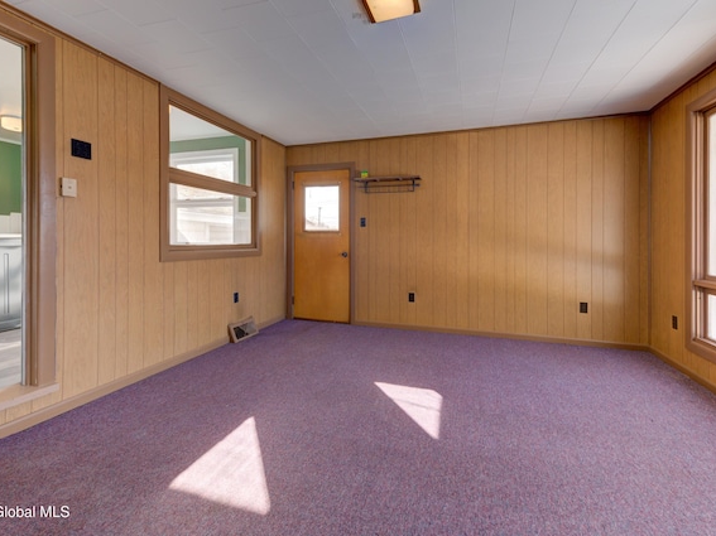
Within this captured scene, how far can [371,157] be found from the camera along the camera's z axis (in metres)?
4.72

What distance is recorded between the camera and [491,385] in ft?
9.30

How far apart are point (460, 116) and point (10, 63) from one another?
4103mm

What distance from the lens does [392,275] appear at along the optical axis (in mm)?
4679

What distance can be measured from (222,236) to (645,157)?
173 inches

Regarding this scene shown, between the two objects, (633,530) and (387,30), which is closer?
(633,530)

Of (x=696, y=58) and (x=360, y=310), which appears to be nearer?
(x=696, y=58)

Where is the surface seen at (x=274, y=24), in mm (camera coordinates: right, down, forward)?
(-501, -1461, 2213)

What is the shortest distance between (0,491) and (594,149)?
5.09 meters

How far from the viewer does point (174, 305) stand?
3.22 meters

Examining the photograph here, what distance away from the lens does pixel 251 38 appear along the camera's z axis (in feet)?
7.74

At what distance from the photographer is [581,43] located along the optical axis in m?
2.46

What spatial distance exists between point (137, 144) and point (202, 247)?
1088mm

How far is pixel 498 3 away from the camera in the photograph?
6.66 feet

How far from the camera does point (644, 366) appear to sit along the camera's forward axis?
10.9 ft

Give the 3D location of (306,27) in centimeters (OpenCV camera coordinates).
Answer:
(-31, -146, 224)

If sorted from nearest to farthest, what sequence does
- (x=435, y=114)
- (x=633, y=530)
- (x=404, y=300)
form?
(x=633, y=530) < (x=435, y=114) < (x=404, y=300)

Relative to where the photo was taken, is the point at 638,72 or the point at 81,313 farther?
the point at 638,72

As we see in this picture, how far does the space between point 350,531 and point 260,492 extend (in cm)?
43

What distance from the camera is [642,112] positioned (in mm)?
3749

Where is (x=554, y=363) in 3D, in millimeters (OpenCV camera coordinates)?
(1762, 861, 3382)

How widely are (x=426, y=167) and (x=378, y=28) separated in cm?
235

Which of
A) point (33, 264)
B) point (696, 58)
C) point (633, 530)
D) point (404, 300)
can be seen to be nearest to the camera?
point (633, 530)
